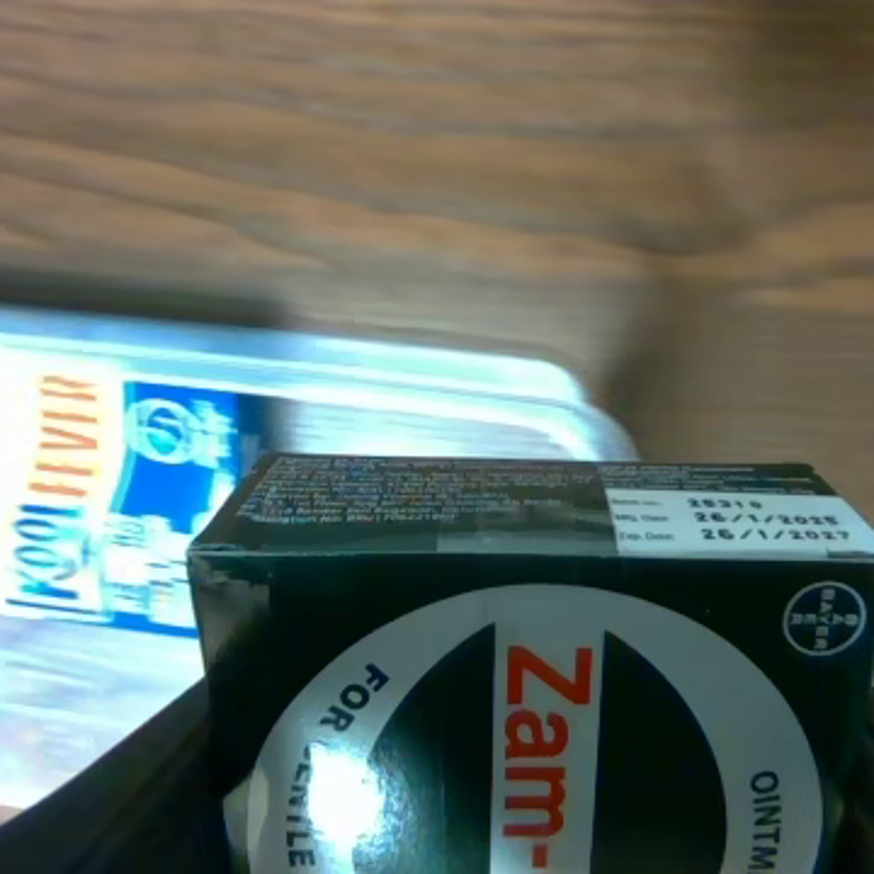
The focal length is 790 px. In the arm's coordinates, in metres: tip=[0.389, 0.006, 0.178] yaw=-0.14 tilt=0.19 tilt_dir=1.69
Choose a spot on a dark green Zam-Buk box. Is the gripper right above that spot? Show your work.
Dark green Zam-Buk box: pixel (540, 651)
Spot straight below the gripper: (539, 722)
Error right in the picture ≈ 0.001 m
Error up in the picture ≈ 0.020 m
Picture right, in the arm's axes = (cos(yaw), sin(yaw)) = (cos(-0.14), sin(-0.14)) = (0.990, -0.140)
Picture up, in the arm's axes = (-sin(yaw), cos(yaw)) = (0.140, 0.990)
Move = error right × picture right + error up × picture up = 0.001 × (0.990, -0.140) + 0.020 × (0.140, 0.990) = (0.004, 0.020) m
Target = tip + move = (0.389, 0.006) + (0.004, 0.020) = (0.393, 0.026) m
Distance to move = √(0.004² + 0.020²) = 0.02040 m
Lined up (within 0.02 m)? 0.02040 ≥ 0.02, so no
